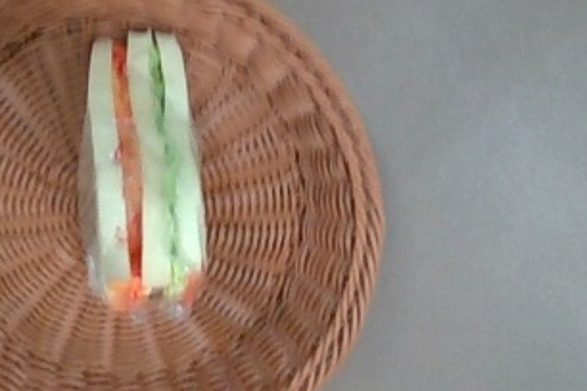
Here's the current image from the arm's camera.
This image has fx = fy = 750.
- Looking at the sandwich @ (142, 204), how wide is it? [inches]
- Around 2 in across.
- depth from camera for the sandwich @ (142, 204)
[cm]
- It's about 34 cm away.
